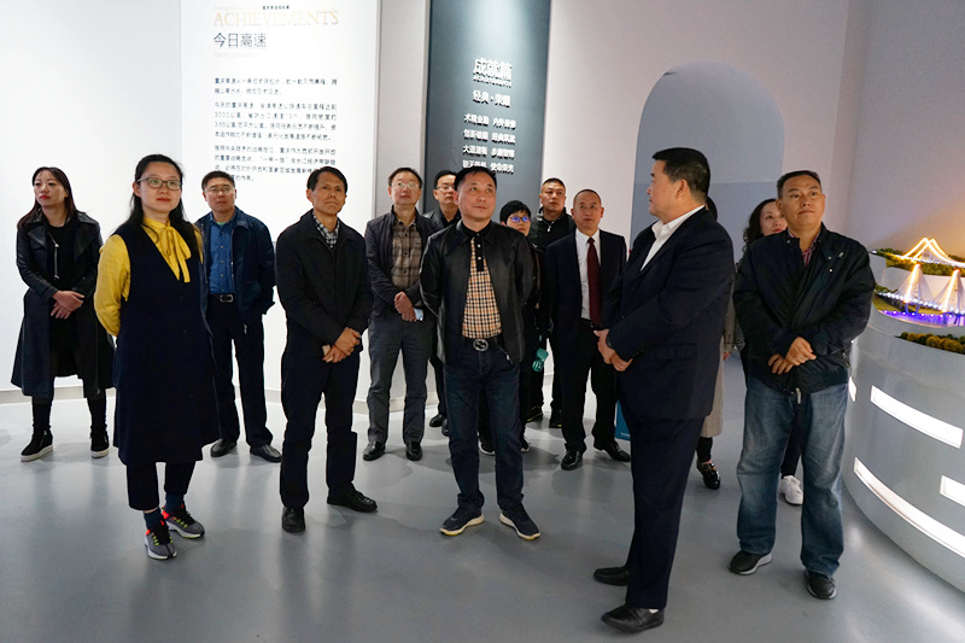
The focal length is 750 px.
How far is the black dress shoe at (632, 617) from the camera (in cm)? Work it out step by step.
Edge pixels: (602, 615), (662, 624)
True size parallel to the image plane ~ 22.7 cm
Size in pixels = sqrt((662 - 602)**2 + (624 - 615)**2) = 61 px
Depth = focal length * true size / size in pixels = 750 * 22.7 / 61 = 279.1 cm
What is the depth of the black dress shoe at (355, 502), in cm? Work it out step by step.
Edge pixels: (328, 494), (377, 506)
True size parallel to the image plane ~ 26.0 cm
Size in pixels = sqrt((377 - 328)**2 + (506 - 494)**2) = 50 px
Depth = focal length * true size / size in pixels = 750 * 26.0 / 50 = 390.0 cm
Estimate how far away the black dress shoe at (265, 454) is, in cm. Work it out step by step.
Edge pixels: (251, 447), (280, 461)
True size parallel to the image plane ~ 20.1 cm
Size in pixels = sqrt((280 - 251)**2 + (461 - 447)**2) = 32 px
Depth = focal length * true size / size in pixels = 750 * 20.1 / 32 = 471.1 cm
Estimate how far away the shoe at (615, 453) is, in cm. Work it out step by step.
Edge pixels: (595, 445), (630, 461)
True size parallel to the image plane ~ 25.1 cm
Size in pixels = sqrt((630 - 595)**2 + (461 - 445)**2) = 38 px
Depth = focal length * true size / size in pixels = 750 * 25.1 / 38 = 495.4 cm
